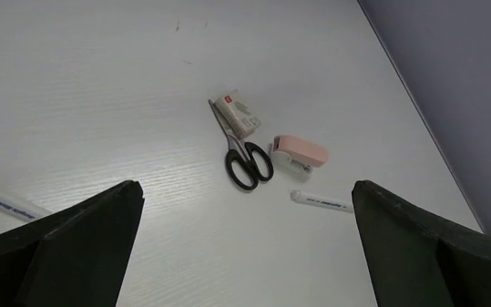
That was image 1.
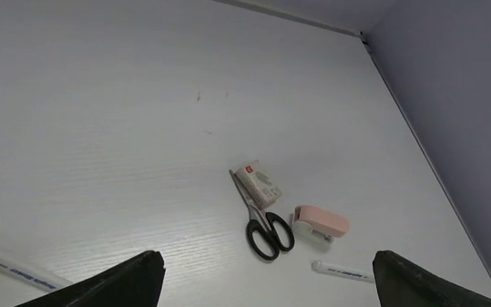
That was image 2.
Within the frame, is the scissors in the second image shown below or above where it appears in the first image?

Below.

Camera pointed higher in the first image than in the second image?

No.

